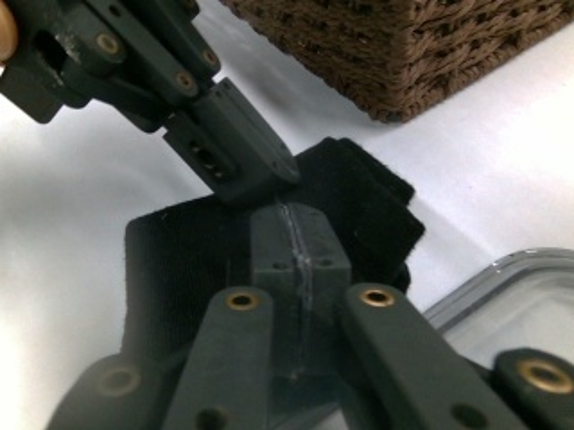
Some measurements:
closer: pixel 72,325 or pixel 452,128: pixel 72,325
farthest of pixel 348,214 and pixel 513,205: pixel 513,205
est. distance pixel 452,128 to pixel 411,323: 132 mm
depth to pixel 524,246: 139 mm
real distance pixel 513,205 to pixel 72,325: 166 mm
